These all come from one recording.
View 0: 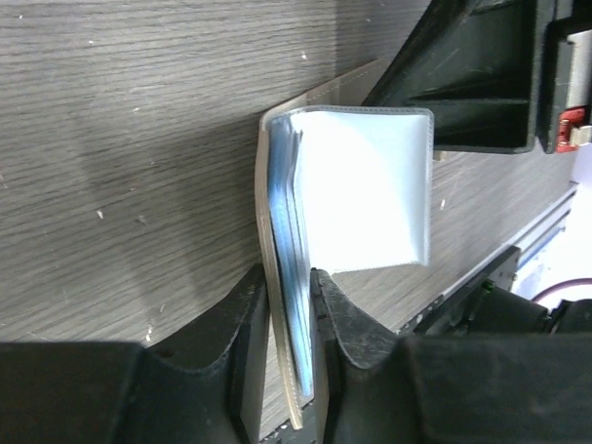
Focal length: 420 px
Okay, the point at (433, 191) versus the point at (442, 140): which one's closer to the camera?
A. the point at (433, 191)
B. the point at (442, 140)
B. the point at (442, 140)
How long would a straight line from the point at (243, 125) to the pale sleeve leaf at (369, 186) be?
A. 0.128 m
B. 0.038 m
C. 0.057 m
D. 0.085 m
C. 0.057 m
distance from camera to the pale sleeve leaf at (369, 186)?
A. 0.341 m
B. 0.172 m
B. 0.172 m
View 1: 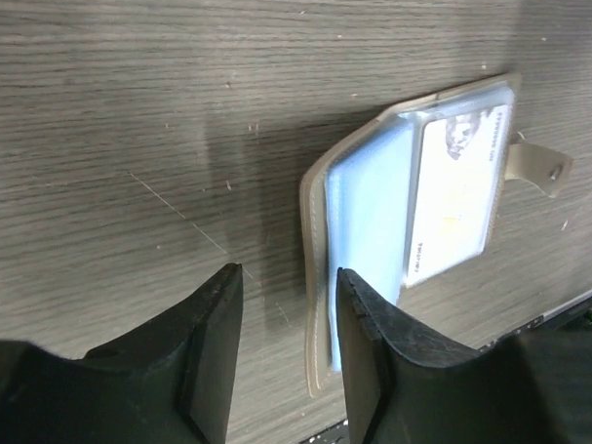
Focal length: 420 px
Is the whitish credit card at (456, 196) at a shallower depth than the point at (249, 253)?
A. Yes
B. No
B. No
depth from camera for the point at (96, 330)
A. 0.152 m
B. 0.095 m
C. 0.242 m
A. 0.152 m
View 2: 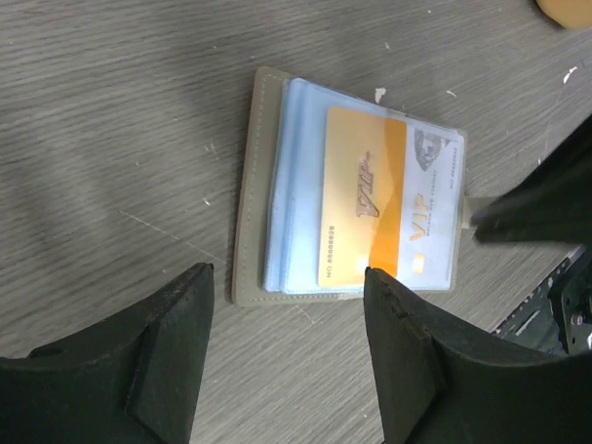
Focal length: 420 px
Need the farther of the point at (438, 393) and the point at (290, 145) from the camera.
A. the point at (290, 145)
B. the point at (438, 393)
A. the point at (290, 145)
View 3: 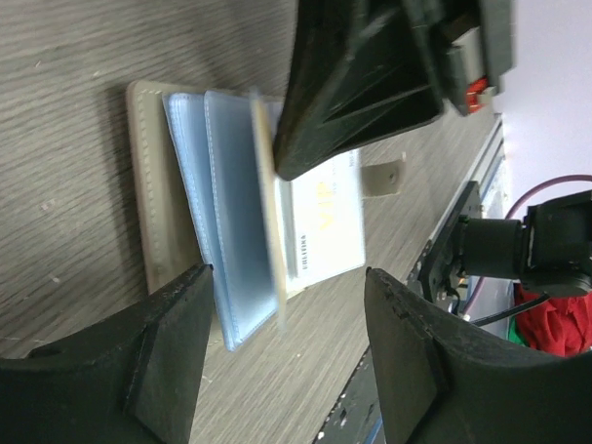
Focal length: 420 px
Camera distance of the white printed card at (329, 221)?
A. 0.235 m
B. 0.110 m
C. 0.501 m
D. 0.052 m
A. 0.235 m
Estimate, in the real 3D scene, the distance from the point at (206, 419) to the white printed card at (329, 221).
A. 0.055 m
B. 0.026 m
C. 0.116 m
C. 0.116 m
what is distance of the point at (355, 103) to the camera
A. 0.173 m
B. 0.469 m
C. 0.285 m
A. 0.173 m
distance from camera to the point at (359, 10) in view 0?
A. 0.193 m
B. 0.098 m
A. 0.193 m
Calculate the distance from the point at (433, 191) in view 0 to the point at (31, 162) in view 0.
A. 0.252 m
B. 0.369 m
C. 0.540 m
A. 0.252 m
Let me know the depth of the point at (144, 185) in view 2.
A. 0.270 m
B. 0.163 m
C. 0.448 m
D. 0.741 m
B. 0.163 m
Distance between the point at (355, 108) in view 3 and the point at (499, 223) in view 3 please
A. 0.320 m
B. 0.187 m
A. 0.320 m
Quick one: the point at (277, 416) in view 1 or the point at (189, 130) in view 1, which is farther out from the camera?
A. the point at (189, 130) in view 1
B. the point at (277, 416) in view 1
B. the point at (277, 416) in view 1
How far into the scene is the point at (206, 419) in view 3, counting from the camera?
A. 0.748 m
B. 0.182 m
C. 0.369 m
B. 0.182 m
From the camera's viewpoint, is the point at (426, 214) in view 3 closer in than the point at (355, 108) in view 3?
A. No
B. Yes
A. No
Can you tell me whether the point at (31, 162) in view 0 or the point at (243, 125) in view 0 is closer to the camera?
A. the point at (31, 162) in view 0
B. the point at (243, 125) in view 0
A. the point at (31, 162) in view 0
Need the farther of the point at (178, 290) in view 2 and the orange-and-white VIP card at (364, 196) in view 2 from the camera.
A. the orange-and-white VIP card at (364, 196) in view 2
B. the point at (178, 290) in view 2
A. the orange-and-white VIP card at (364, 196) in view 2
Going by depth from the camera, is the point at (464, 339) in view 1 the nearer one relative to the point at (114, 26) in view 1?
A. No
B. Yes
A. No
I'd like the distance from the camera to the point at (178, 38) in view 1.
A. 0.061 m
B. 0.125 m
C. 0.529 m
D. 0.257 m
B. 0.125 m
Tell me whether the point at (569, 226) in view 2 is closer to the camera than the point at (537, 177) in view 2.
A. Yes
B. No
A. Yes
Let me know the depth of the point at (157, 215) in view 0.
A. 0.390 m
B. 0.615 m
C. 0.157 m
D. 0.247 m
C. 0.157 m
